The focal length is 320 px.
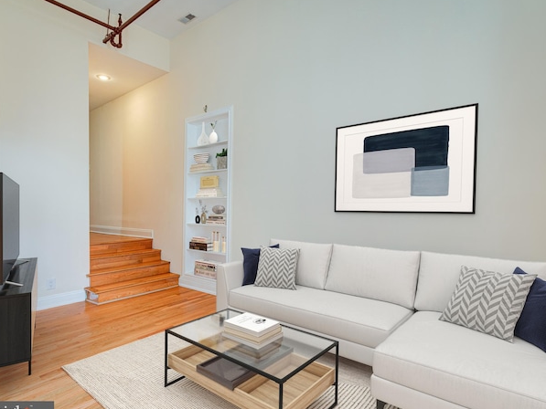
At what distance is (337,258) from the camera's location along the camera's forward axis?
2836 millimetres

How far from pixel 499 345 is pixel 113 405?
2177mm

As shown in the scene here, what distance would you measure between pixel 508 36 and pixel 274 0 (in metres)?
2.47

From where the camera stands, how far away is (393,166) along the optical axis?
282 centimetres

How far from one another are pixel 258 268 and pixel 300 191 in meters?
0.97

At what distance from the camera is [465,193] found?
97.6 inches

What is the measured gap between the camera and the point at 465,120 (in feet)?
8.12

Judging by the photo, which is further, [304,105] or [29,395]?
[304,105]

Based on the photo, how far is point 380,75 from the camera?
2903mm

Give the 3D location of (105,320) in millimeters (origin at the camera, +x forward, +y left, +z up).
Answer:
(3212, 1692, -1178)

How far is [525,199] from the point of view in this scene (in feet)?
7.41

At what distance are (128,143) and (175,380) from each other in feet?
15.3

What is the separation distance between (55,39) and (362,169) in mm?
3800

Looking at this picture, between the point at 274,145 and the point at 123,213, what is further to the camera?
the point at 123,213

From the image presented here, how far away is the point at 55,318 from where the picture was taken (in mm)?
3294

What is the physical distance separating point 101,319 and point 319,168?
107 inches

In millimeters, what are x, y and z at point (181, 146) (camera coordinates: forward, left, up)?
(4704, 1354, 859)

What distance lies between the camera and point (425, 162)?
267 centimetres

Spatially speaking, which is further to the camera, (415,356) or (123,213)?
(123,213)

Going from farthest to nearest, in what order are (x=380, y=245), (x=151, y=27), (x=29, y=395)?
(x=151, y=27) > (x=380, y=245) > (x=29, y=395)

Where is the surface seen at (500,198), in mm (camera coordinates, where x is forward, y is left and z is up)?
(2350, -1696, 44)

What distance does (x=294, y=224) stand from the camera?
348cm

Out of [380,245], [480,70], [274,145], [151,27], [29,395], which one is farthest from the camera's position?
[151,27]
